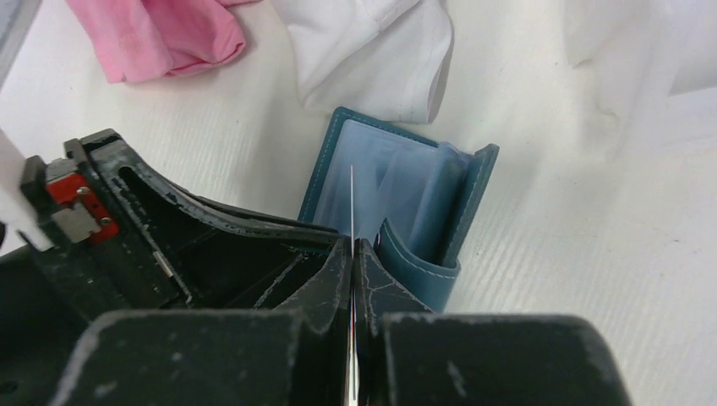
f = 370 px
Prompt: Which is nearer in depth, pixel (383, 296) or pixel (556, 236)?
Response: pixel (383, 296)

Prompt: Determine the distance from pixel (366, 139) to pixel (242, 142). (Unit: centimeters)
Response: 8.2 centimeters

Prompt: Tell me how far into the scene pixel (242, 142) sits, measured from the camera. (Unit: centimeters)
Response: 22.5 centimeters

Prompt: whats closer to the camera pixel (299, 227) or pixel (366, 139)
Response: pixel (299, 227)

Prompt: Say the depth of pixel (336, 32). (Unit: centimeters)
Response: 18.8 centimeters

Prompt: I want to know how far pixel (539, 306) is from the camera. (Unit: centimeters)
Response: 18.9 centimeters

